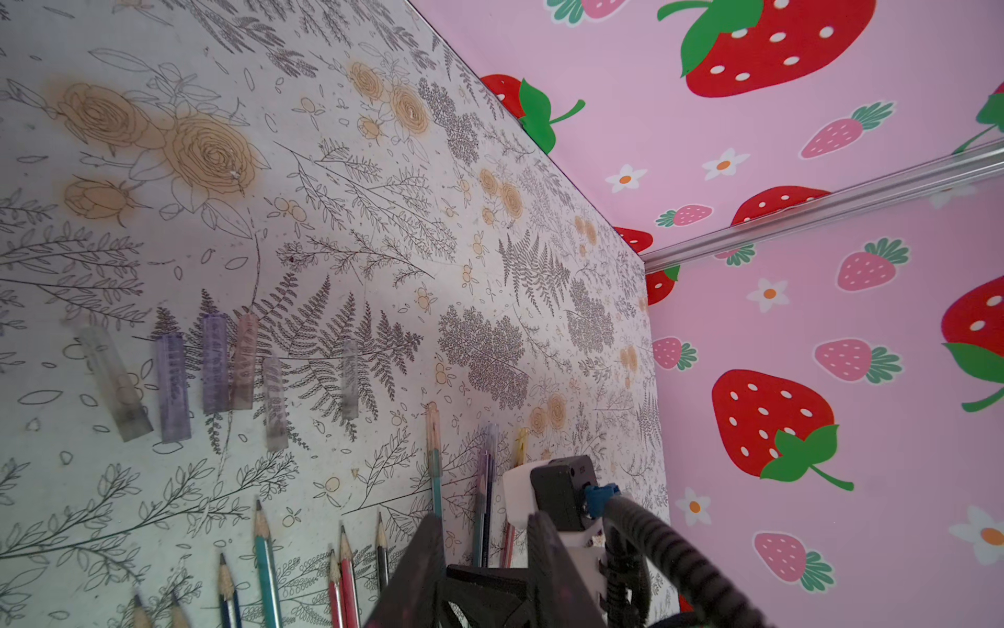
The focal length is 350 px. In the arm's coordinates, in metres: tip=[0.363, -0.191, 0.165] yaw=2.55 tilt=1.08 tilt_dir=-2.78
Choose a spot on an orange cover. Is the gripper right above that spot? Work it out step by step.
Orange cover: pixel (431, 430)
Going straight down, the gripper lands at: (287, 490)
Gap right in the image ~ 0.096 m
Gap up in the image ~ 0.033 m
Image right, in the arm's axes = (cos(yaw), sin(yaw)) = (cos(2.55), sin(2.55)) = (-0.830, 0.558)
Image up, in the arm's axes = (-sin(yaw), cos(yaw)) = (-0.558, -0.830)
Move = gap right * image right + gap up * image up = 0.096 * (-0.830, 0.558) + 0.033 * (-0.558, -0.830) = (-0.098, 0.026) m
Target = tip + move = (0.363, -0.191) + (-0.098, 0.026) = (0.265, -0.165) m
Length of the move = sqrt((-0.098)**2 + 0.026**2) = 0.101 m
Lined up (within 0.02 m)? 0.101 >= 0.02, so no
